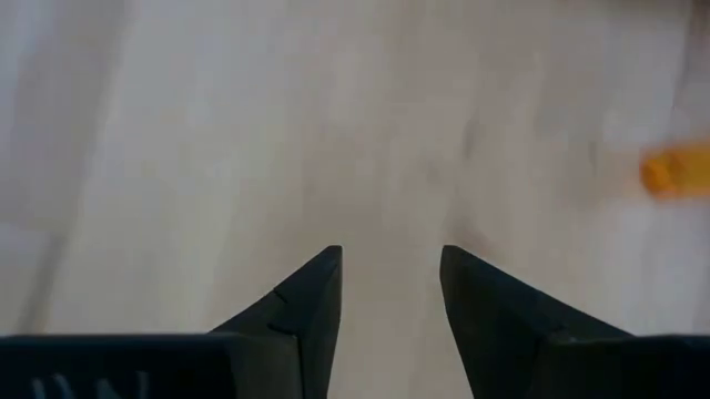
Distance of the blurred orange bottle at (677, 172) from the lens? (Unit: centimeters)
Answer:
22.7
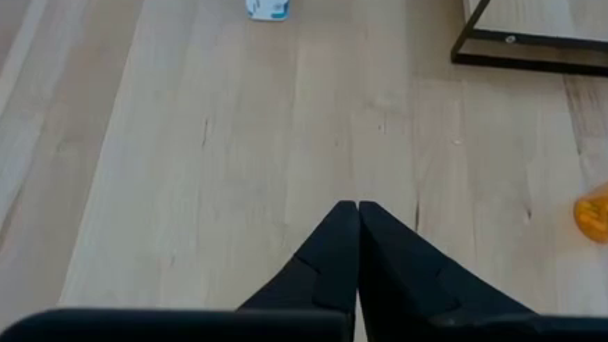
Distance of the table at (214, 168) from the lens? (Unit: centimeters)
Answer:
34.1
